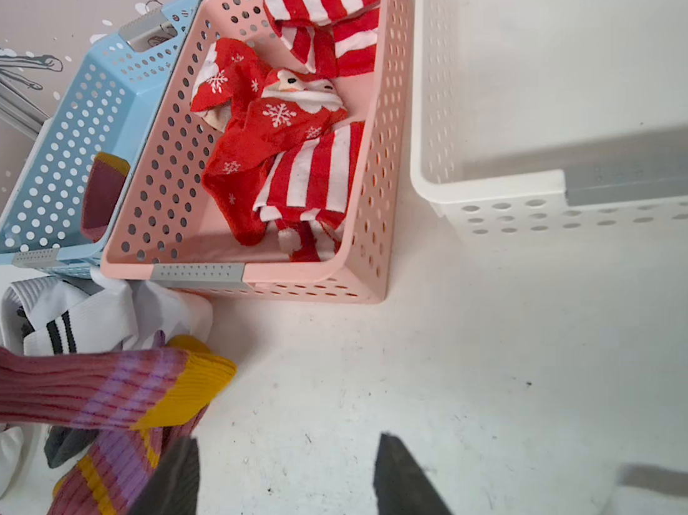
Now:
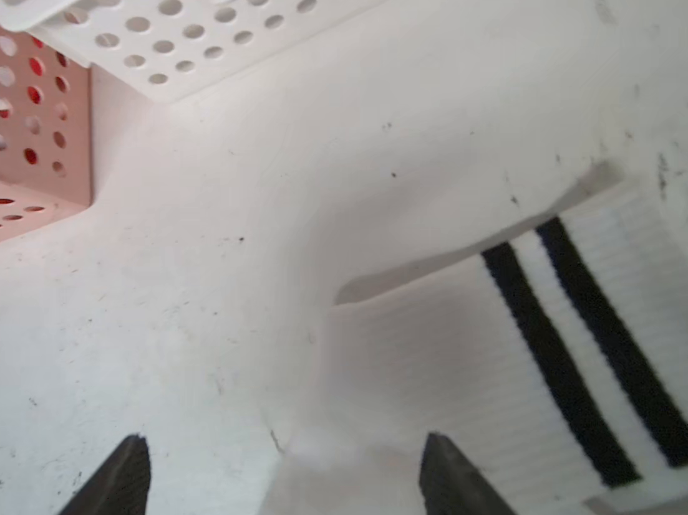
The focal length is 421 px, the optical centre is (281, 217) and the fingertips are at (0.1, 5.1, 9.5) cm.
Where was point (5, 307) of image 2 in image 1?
[293, 353]
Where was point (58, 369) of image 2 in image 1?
[334, 421]
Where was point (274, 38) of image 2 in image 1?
[594, 230]
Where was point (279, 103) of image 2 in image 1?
[583, 280]
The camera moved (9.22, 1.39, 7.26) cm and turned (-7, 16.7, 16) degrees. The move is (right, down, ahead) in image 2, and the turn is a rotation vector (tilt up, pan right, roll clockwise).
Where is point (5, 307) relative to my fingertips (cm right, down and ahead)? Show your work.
Match in image 1: (293, 353)
Lens distortion: small
With the camera's turn undone = (293, 353) rotated by (7, -16.7, -16) degrees = (201, 309)
Parallax in x = 201 − 5 = 196 px
Pixels from centre = 201 − 281 = -80 px
Depth = (focal length × move right − pixels from centre × move ahead) / parallax = (421 × 9.22 − (-80) × 7.26) / 196 = (3881.62 − (-580.8)) / 196 = 4462.42 / 196 = 22.8 cm
Right of the camera ≈ -15.0 cm
Down from the camera ≈ 4.6 cm
From the fingertips = (right, down, depth) − fingertips = (-15.0, 4.6, 22.8) − (0.1, 5.1, 9.5) = (-15.1, -0.5, 13.3) cm
Would the fingertips close on that exact spot? no
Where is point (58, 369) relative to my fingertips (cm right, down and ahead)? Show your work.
Match in image 1: (334, 421)
Lens distortion: small
With the camera's turn undone = (334, 421) rotated by (7, -16.7, -16) degrees = (257, 355)
Parallax in x = 257 − 58 = 199 px
Pixels from centre = 257 − 281 = -24 px
Depth = (focal length × move right − pixels from centre × move ahead) / parallax = (421 × 9.22 − (-24) × 7.26) / 199 = (3881.62 − (-174.24)) / 199 = 4055.86 / 199 = 20.4 cm
Right of the camera ≈ -10.9 cm
Down from the camera ≈ 6.9 cm
From the fingertips = (right, down, depth) − fingertips = (-10.9, 6.9, 20.4) − (0.1, 5.1, 9.5) = (-11.0, 1.8, 10.9) cm
Would the fingertips close on that exact spot? no
